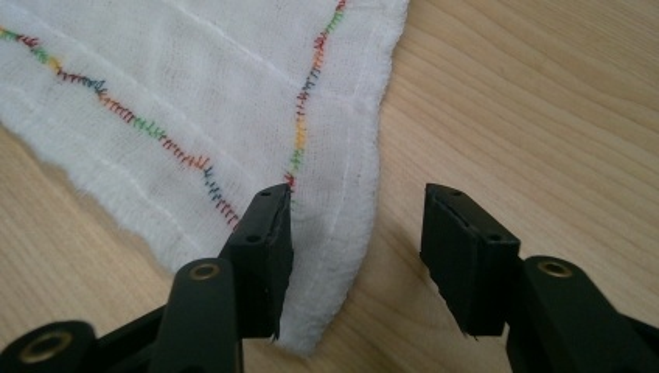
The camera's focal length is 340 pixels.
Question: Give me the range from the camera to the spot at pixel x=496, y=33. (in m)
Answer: 0.156 meters

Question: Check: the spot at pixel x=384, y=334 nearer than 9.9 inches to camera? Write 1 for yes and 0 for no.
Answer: 1

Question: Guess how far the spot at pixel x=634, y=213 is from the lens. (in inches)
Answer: 4.8 inches

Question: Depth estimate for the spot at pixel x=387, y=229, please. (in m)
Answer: 0.112 meters

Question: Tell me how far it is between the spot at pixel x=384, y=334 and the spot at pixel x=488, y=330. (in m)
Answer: 0.039 meters

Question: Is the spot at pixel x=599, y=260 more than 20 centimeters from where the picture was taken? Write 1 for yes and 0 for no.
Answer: 0

